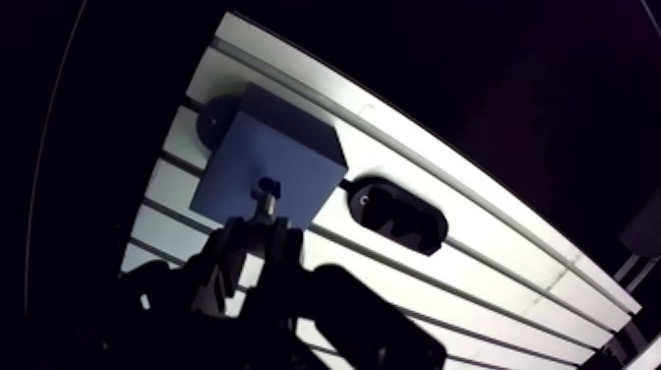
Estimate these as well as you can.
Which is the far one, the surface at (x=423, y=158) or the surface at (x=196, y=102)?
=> The surface at (x=423, y=158).
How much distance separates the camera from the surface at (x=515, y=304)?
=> Around 16.7 in.
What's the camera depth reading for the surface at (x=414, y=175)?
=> Around 12.4 in.
